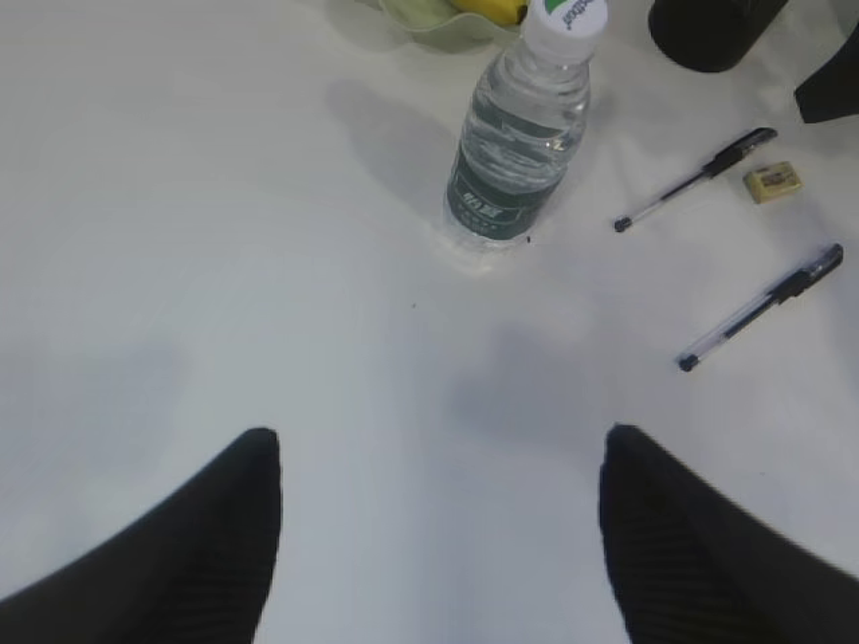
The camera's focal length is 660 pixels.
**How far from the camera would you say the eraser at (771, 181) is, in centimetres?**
roughly 45.6 centimetres

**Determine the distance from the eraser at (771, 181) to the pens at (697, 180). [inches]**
roughly 2.0 inches

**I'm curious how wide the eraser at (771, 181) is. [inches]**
roughly 1.0 inches

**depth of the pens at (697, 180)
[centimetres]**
roughly 45.8 centimetres

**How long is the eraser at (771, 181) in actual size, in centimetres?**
roughly 3.4 centimetres

